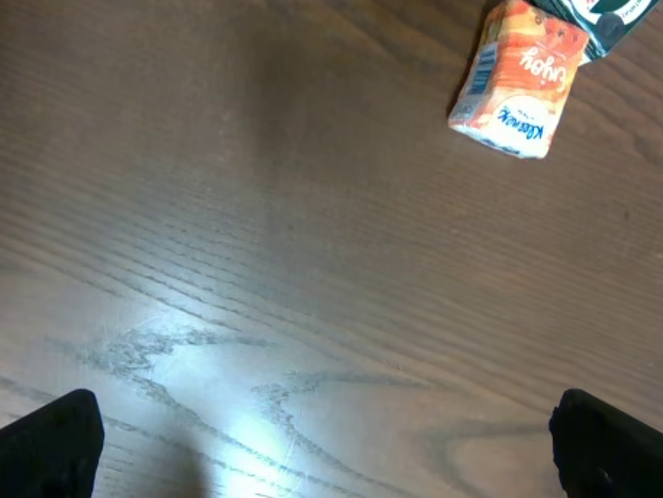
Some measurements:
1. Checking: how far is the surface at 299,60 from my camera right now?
264 millimeters
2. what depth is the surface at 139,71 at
250 millimeters
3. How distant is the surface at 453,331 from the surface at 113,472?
225 millimeters
